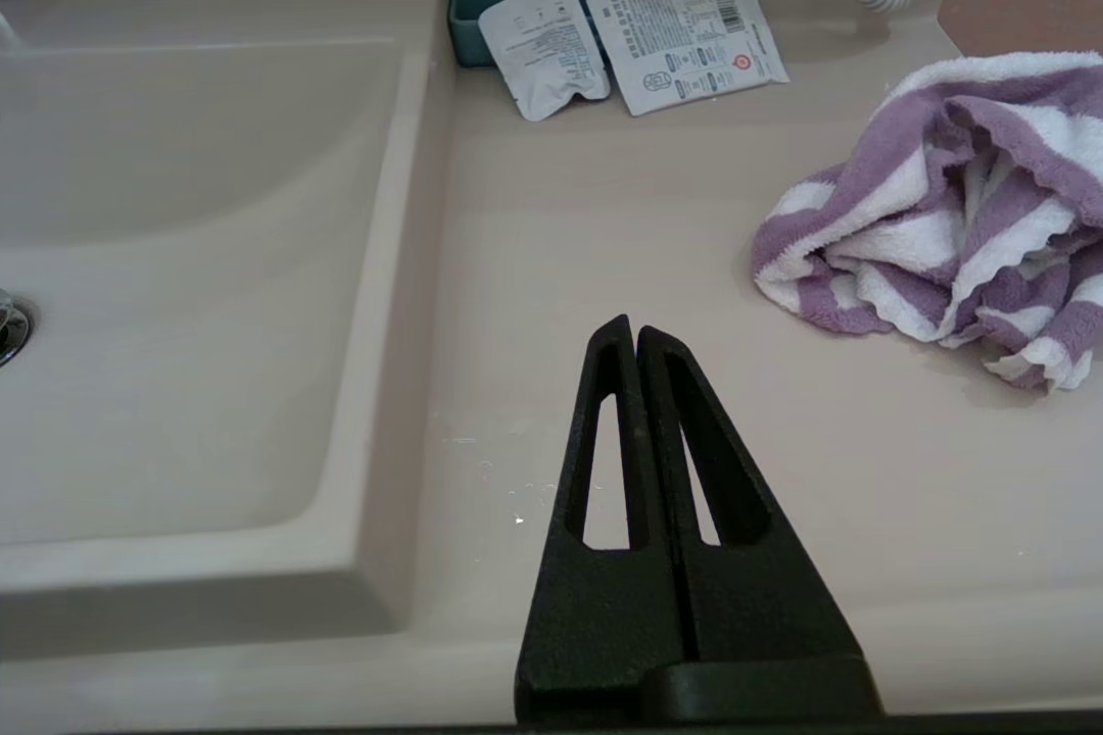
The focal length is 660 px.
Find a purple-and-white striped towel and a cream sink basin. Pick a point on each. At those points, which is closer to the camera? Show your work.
Purple-and-white striped towel: pixel (999, 208), depth ≈ 29.2 cm
Cream sink basin: pixel (142, 338), depth ≈ 39.2 cm
Depths: 29.2 < 39.2
Closer to the camera: purple-and-white striped towel
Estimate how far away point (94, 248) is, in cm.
44.4
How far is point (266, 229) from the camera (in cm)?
42.2
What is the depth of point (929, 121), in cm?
28.8
